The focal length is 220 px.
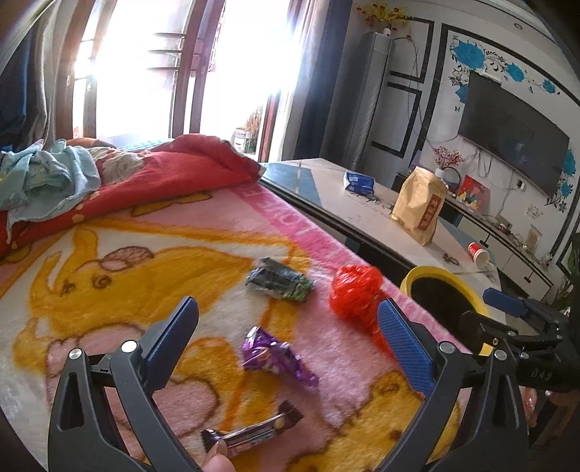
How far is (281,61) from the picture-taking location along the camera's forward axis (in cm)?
145.0

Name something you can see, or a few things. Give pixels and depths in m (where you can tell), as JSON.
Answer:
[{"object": "green-black packet", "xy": [279, 283], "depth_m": 0.251}, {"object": "pink blanket", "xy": [109, 261], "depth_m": 0.224}, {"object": "yellow bin", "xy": [440, 287], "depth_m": 0.456}, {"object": "red plastic bag", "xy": [357, 296], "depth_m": 0.223}, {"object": "brown candy bar wrapper", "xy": [254, 430]}, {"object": "purple wrapper", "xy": [276, 358], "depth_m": 0.154}]

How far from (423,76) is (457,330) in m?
2.429

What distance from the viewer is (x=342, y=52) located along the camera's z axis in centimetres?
150.6

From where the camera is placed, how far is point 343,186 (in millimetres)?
1073

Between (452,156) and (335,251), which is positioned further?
(452,156)

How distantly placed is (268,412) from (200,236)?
251 mm

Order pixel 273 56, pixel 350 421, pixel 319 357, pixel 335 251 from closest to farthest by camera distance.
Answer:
pixel 350 421 → pixel 319 357 → pixel 335 251 → pixel 273 56

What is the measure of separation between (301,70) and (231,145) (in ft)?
4.881

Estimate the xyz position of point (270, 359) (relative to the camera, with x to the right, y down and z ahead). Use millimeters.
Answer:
(-15, 101, 166)

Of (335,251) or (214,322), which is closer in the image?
(214,322)

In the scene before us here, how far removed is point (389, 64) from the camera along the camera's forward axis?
1.680m

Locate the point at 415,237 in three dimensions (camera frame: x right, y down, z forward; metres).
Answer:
(0.483, -0.004, 0.750)

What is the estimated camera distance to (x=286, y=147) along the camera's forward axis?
1.794 metres

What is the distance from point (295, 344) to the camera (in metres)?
0.204

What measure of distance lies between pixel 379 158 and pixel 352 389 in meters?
2.504

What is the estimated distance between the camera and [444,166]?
1.696 m

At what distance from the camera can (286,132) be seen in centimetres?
170.6
